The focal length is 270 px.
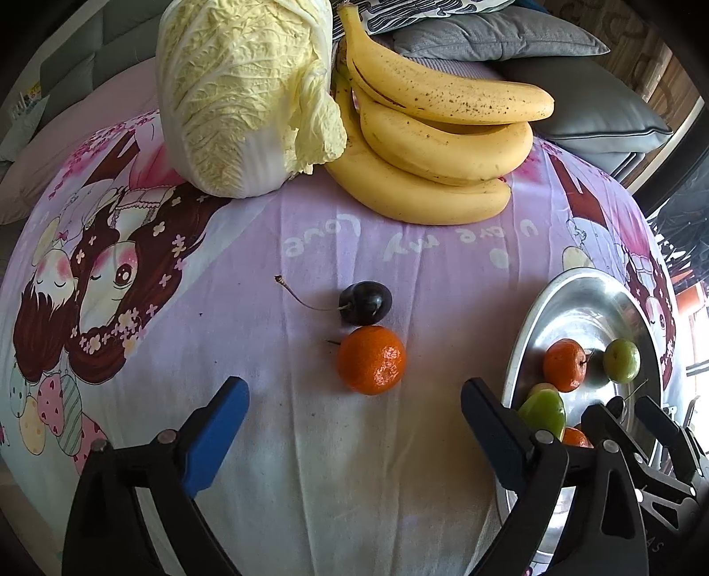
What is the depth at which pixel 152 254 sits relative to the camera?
171mm

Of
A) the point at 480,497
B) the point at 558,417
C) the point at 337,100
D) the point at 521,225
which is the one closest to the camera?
the point at 558,417

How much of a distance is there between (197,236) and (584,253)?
0.356m

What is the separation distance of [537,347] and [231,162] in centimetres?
23.9

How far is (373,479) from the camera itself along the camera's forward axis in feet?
0.439

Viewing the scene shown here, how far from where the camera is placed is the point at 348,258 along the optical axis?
178 millimetres

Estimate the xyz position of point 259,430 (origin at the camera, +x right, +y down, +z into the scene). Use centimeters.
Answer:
(-5.4, 7.3, 13.9)

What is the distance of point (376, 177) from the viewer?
16.8 cm

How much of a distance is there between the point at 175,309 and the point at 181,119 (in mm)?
123

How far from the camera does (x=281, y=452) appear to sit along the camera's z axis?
0.446 feet

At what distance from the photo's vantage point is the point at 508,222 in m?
0.204

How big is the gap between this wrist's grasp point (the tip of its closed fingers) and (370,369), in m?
0.010

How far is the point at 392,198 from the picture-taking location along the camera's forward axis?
0.175 metres

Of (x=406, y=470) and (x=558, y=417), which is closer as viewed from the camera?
(x=558, y=417)

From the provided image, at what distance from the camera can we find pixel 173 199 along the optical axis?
0.626 feet

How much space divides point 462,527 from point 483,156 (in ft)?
0.816

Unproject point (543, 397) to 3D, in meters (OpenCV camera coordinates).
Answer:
(0.107, 0.052, 0.119)

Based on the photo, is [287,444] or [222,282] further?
[222,282]

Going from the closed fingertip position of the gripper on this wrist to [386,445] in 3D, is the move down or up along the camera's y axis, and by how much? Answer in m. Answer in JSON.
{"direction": "down", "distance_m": 0.047}

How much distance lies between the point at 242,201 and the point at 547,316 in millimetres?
245

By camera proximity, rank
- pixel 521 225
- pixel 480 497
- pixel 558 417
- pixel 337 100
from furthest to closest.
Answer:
pixel 521 225 → pixel 337 100 → pixel 480 497 → pixel 558 417

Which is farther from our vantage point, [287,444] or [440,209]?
[440,209]

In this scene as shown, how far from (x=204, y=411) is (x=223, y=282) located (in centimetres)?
10.7

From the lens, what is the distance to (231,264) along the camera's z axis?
0.562ft

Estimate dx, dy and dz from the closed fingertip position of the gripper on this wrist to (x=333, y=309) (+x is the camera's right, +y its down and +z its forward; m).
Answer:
(-0.012, -0.032, 0.035)

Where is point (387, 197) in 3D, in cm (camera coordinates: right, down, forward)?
(2.3, -7.3, 17.5)

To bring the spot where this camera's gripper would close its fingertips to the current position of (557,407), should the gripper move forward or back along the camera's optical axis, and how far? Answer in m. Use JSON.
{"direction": "back", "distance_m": 0.019}
